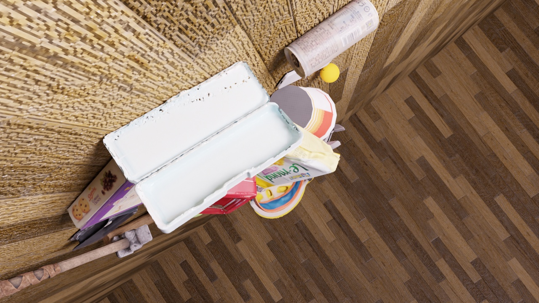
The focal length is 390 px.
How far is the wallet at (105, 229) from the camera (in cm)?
74.7
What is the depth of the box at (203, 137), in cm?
45.3
